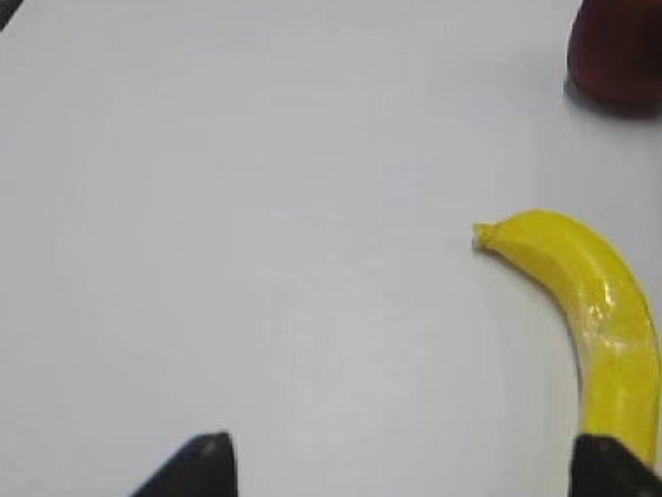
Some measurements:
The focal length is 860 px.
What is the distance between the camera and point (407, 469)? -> Around 378 millimeters.
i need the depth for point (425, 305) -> It's about 436 millimeters away.
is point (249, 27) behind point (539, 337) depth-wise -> Yes.
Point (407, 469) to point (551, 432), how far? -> Looks like 69 millimeters.
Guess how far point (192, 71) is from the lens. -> That's 560 millimeters.
